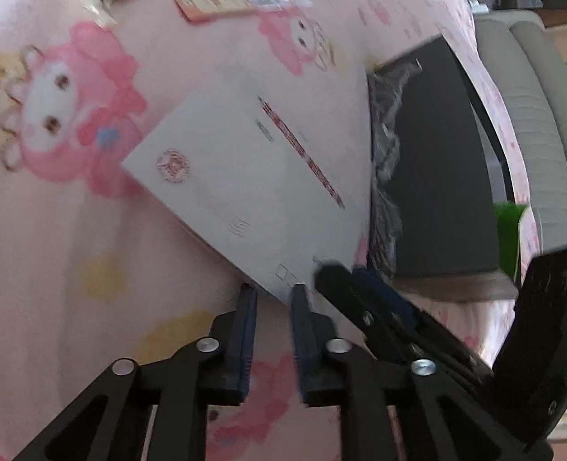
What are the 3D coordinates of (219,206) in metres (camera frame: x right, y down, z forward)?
(-0.028, -0.010, 0.119)

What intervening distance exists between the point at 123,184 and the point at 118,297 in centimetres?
4.3

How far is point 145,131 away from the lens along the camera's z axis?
0.099m

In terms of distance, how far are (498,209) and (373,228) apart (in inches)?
4.76

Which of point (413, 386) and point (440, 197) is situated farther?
point (440, 197)

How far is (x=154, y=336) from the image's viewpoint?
9.6 centimetres

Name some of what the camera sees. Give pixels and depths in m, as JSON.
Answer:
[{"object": "white envelope", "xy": [254, 180], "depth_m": 0.132}, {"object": "grey open box", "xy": [439, 163], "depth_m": 0.181}]

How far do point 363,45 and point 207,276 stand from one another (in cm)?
28.2

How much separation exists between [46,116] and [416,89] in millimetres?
270

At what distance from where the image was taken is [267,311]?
0.439 feet

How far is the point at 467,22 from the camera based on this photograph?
2.165ft

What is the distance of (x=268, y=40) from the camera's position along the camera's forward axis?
0.483 feet

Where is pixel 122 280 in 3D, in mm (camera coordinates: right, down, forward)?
(-60, 19, 91)

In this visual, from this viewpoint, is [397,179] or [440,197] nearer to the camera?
[440,197]

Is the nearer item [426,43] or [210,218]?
[210,218]

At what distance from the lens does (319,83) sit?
17.6 cm

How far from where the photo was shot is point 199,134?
11.3 centimetres

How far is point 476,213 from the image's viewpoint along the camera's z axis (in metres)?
0.150
